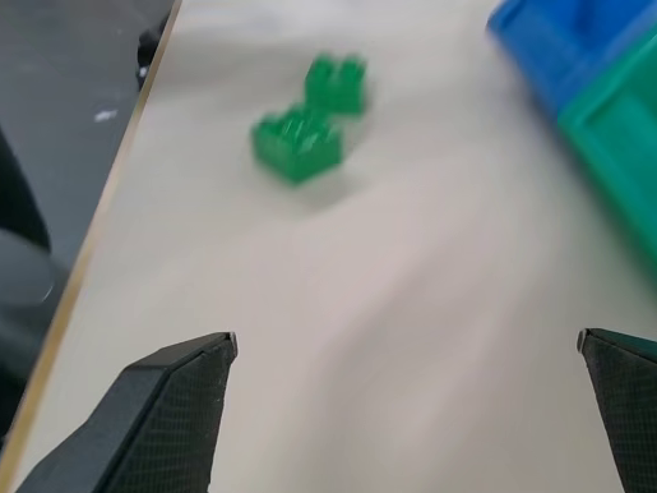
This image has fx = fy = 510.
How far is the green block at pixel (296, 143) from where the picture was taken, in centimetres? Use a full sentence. The distance from the camera to the green block at pixel (296, 143) is 22.3 centimetres.
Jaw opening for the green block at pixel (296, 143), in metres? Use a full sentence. The green block at pixel (296, 143) is approximately 0.039 metres in width.
